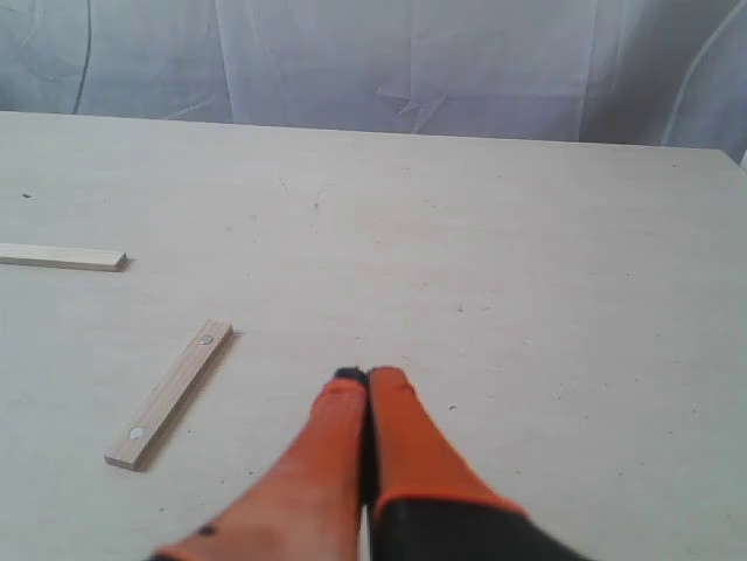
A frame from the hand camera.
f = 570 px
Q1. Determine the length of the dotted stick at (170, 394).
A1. I'd say 0.113m.

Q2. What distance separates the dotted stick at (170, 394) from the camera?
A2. Somewhere near 0.342m.

